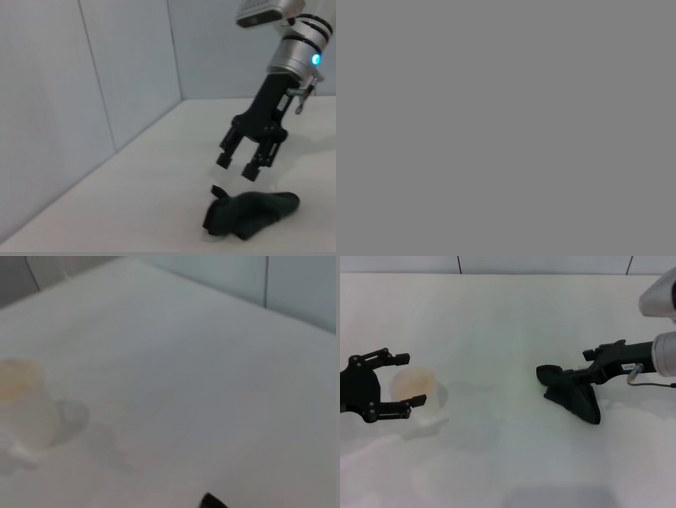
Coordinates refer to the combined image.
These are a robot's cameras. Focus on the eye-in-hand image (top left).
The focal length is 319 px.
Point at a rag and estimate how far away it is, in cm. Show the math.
Location: (252, 212)
Edge pixels: (249, 238), (253, 191)
Apparent span = √((253 - 249)² + (238 - 191)²) = 47 px
Actual span ≈ 5.9 cm
Distance from the camera = focal length · actual span / apparent span = 319 · 5.9 / 47 = 40.0 cm
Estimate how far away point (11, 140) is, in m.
0.497
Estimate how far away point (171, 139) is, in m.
0.753
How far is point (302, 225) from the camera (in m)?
0.424
